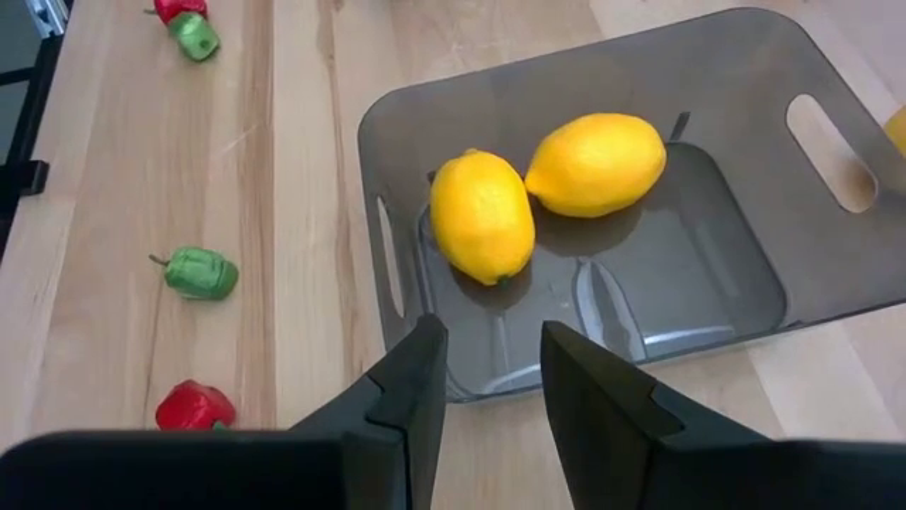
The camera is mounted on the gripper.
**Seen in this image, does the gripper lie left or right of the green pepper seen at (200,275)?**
right

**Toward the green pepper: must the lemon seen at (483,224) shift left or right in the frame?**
left

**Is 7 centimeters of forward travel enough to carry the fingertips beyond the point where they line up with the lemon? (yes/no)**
no

